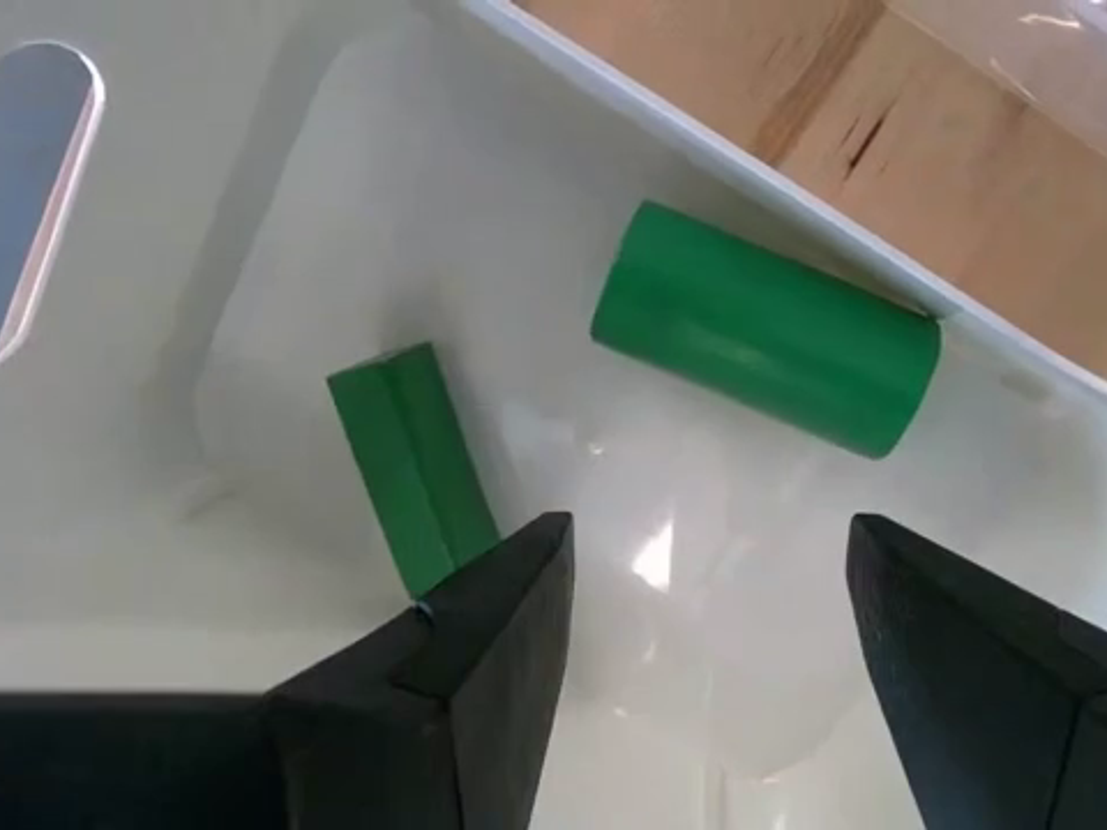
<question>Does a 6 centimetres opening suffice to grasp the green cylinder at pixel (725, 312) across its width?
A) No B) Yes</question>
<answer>B</answer>
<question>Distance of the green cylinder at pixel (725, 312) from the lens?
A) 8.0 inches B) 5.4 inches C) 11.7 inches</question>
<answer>B</answer>
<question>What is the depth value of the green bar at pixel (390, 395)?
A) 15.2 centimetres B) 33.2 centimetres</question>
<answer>A</answer>
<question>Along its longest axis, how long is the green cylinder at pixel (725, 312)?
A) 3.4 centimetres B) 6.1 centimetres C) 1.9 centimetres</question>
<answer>B</answer>
